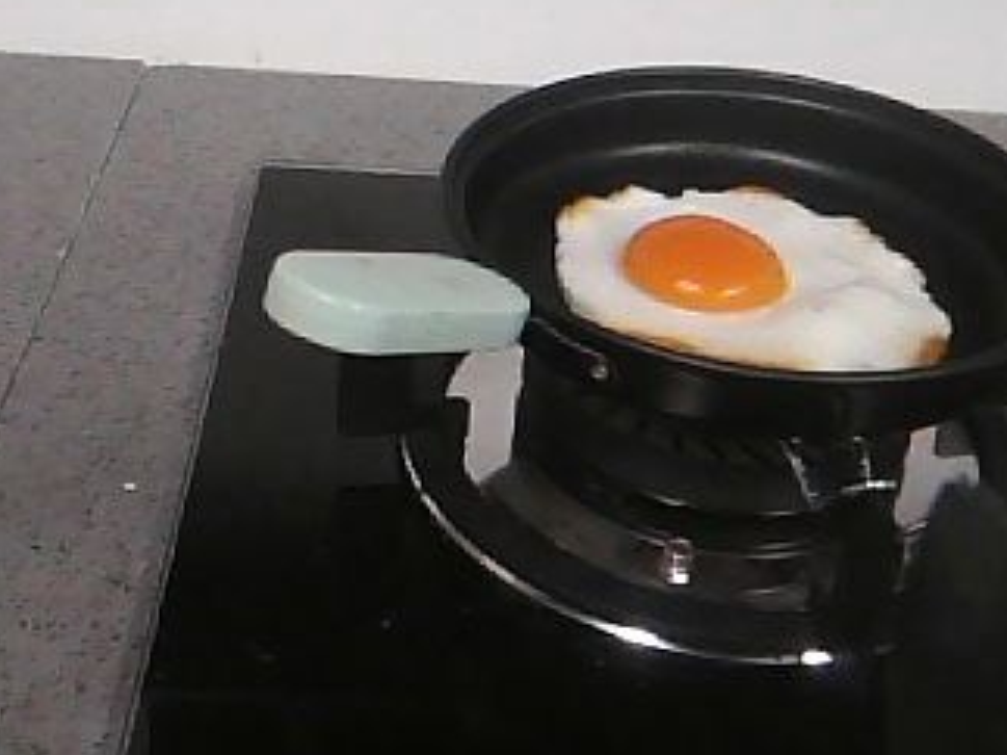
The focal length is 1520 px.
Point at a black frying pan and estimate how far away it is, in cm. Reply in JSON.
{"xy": [996, 241], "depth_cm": 42.2}
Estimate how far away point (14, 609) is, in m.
0.384
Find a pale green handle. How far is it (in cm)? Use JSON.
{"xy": [344, 297], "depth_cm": 29.2}
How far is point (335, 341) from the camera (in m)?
0.293
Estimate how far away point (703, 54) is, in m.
0.672
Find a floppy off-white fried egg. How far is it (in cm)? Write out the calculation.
Pixel: (746, 279)
Opposite edges: (556, 261), (926, 290)
Apparent size = √((926 − 556)² + (290 − 261)²) = 371 px
Real size ≈ 9.6 cm
Depth = focal length × real size ÷ apparent size = 1520 × 9.6 ÷ 371 = 39.3 cm
